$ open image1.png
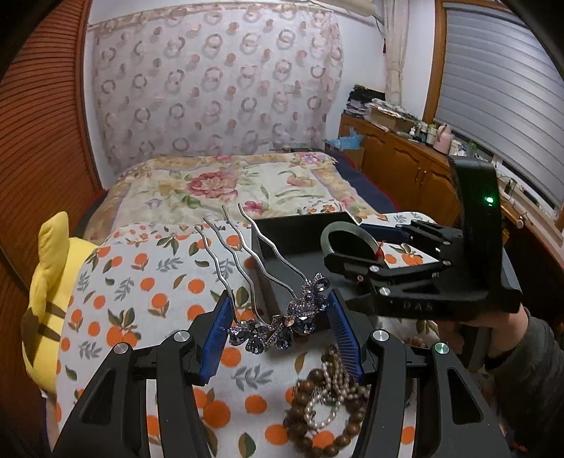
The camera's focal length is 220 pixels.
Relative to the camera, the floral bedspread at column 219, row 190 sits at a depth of 0.96 m.
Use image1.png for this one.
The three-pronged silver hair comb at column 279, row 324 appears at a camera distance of 0.11 m.
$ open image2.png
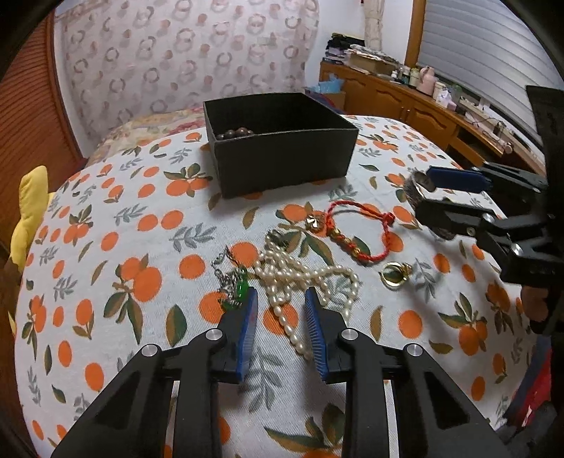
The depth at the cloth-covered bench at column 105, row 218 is 0.16 m.
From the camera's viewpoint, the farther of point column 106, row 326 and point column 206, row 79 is point column 206, row 79.
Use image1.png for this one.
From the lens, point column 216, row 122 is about 1.68 m away.
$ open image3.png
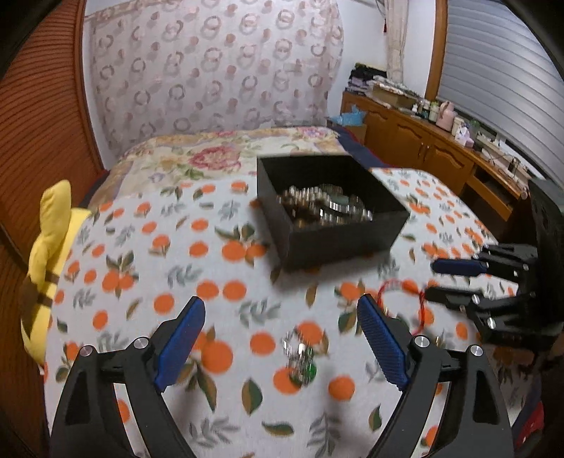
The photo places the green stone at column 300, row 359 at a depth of 0.14 m.
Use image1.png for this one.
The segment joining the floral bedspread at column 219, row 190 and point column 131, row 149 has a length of 1.36 m.
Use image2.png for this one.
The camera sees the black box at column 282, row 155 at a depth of 0.17 m.
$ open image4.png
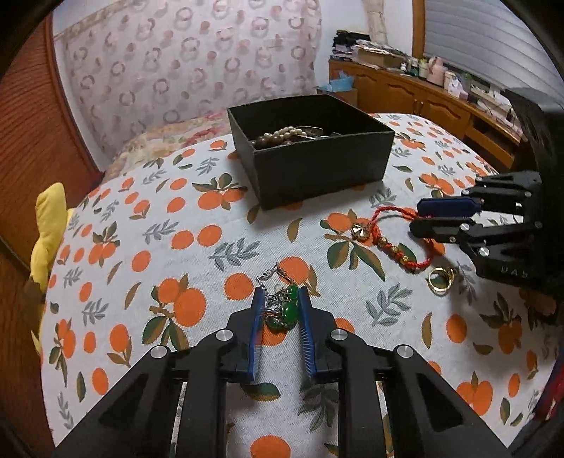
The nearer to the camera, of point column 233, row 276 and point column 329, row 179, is point column 233, row 276.
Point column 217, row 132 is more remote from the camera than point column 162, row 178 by 0.73 m.
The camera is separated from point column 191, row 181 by 0.22 m.
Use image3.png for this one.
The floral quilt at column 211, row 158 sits 0.97 m from the camera.
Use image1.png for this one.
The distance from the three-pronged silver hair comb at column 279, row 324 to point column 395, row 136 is 1.78 m.
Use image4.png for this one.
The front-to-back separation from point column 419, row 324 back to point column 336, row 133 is 0.11 m.
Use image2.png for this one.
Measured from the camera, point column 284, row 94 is 0.23 m away.
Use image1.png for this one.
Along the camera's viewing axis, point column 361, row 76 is 1.67 m out.
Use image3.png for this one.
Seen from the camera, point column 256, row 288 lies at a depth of 0.19 m.
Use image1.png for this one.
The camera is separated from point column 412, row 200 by 1.38 m.
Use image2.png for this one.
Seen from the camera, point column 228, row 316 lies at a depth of 0.09 m.
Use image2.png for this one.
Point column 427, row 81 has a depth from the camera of 1.00 m.
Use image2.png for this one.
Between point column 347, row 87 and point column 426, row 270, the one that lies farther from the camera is point column 347, row 87.
